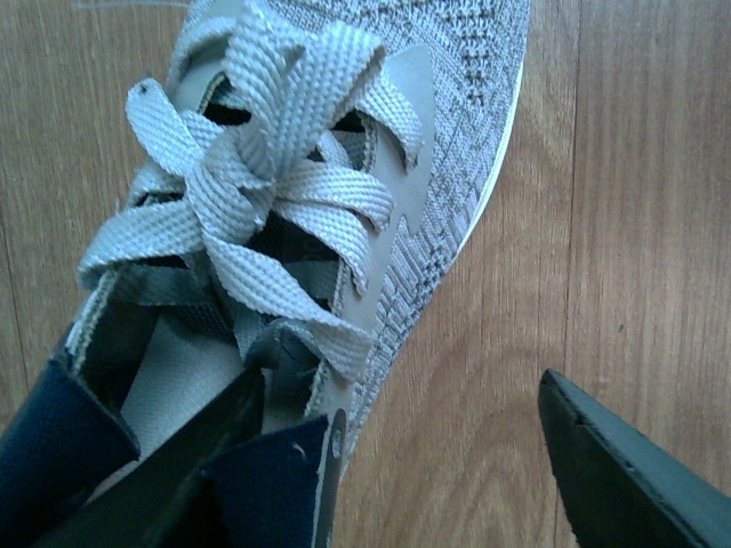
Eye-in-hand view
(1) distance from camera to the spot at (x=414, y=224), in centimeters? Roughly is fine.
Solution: 10 centimeters
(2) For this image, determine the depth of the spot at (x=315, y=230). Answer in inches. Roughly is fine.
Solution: 3 inches
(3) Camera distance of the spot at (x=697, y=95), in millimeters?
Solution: 153 millimeters
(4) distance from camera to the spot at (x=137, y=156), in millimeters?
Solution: 165 millimeters
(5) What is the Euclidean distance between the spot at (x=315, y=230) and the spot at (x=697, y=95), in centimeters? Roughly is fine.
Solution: 15 centimeters
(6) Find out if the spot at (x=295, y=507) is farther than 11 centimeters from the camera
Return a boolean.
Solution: False
